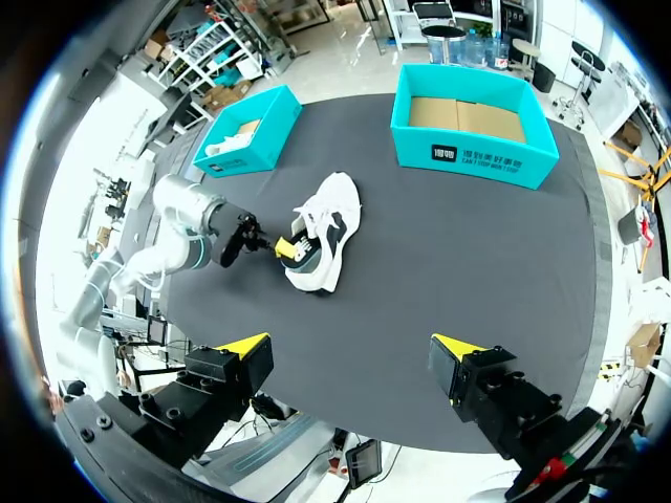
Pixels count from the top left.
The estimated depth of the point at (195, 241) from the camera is 409 mm.
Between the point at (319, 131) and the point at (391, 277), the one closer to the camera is the point at (391, 277).
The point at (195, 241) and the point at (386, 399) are 552 mm apart.
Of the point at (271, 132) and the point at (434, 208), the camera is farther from the point at (271, 132).
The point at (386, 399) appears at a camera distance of 402 mm.
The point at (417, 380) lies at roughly 394 mm from the camera.
